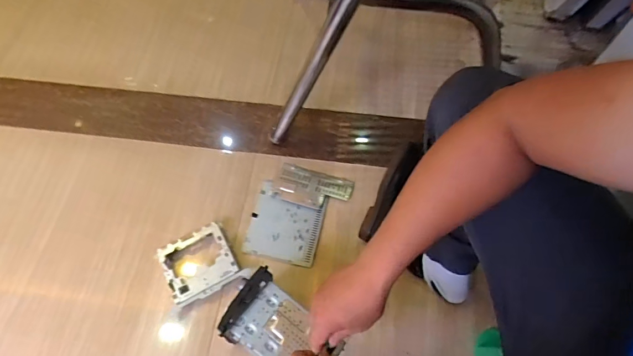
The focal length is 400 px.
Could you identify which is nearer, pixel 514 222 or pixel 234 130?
pixel 514 222

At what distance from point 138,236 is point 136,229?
0.020m

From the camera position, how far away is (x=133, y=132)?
1.015 m

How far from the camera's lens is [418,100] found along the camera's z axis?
1127mm

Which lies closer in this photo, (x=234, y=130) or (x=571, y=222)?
(x=571, y=222)

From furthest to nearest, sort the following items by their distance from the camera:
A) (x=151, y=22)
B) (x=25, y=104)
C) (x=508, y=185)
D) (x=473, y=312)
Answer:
(x=151, y=22) > (x=25, y=104) > (x=473, y=312) > (x=508, y=185)

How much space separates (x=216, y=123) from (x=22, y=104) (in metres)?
0.512

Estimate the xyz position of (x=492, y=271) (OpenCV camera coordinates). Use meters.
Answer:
(0.215, 0.114, 0.487)

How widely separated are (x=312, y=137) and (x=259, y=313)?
515mm

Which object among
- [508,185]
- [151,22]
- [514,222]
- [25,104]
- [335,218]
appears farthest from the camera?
[151,22]

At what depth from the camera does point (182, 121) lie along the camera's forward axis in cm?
106.6

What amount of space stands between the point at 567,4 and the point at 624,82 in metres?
1.030

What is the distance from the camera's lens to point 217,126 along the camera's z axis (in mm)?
1039

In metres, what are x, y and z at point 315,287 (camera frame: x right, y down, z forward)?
(-0.002, 0.234, 0.854)

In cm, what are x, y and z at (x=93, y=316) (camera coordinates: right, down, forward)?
(-45.9, 28.6, 82.3)

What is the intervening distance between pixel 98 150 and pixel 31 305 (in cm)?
37.4

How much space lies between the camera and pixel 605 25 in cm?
112.7

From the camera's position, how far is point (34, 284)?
2.857ft

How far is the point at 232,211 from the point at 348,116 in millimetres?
403

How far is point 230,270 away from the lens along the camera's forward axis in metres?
0.829

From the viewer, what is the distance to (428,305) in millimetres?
822

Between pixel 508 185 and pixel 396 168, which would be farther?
pixel 396 168

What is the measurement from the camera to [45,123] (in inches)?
41.14
